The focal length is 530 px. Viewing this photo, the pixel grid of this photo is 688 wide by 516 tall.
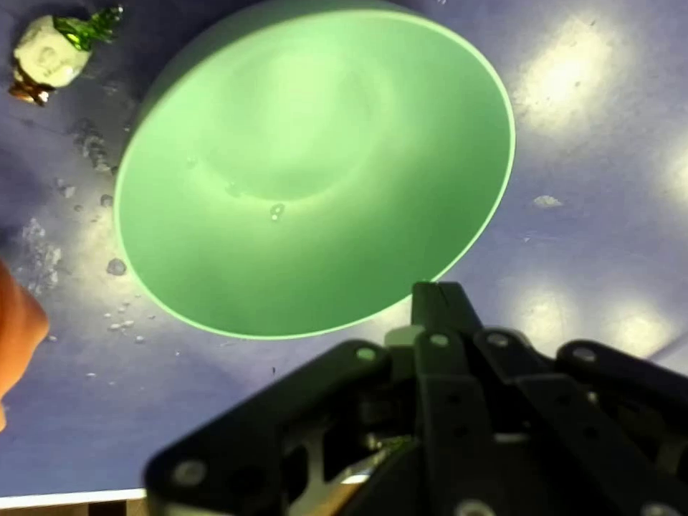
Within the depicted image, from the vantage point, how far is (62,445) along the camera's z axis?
0.41 meters

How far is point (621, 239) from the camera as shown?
433mm

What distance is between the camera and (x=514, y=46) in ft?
0.89

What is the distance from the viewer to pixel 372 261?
0.29m

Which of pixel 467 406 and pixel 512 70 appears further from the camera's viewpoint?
pixel 512 70

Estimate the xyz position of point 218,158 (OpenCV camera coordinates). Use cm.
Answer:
(-6.2, -4.9, 25.7)

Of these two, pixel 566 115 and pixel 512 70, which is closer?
pixel 512 70

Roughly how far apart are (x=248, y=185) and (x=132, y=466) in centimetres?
32.3

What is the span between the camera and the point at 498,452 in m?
0.09

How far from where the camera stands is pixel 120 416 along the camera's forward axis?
0.40m

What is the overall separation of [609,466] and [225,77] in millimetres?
209

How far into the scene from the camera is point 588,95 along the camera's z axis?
311 mm

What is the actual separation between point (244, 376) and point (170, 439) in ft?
0.33

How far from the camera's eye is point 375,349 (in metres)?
0.12

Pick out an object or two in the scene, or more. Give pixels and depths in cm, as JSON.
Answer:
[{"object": "loose candy", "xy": [50, 56], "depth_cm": 19.7}]

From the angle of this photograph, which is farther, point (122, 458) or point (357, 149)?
point (122, 458)

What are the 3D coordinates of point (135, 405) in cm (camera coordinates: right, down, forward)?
(-15.9, 11.3, 40.0)

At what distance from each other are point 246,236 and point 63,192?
0.296 ft
